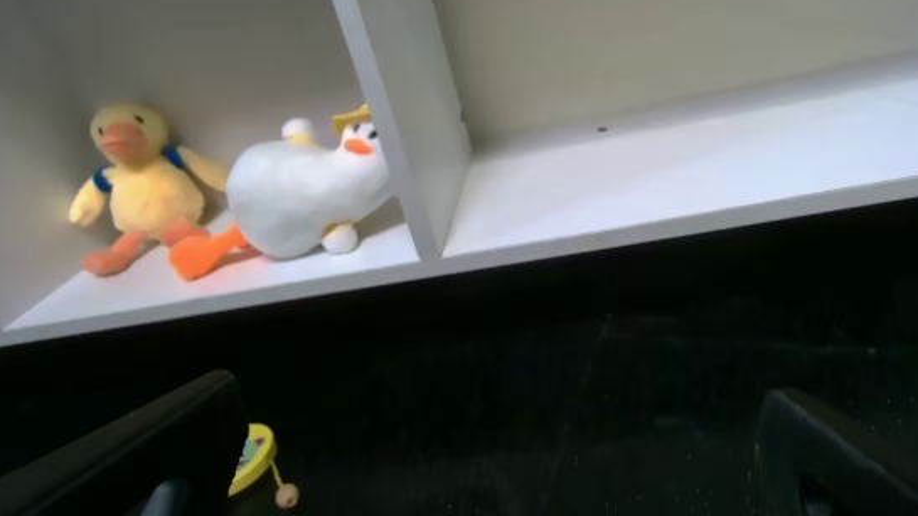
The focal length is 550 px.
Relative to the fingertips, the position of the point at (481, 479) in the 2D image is lower.
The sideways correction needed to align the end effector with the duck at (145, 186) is 11.1 inches to the left.
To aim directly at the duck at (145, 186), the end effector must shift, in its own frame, down.
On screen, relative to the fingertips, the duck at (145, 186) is higher.
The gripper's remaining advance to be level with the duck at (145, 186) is 11.9 inches.
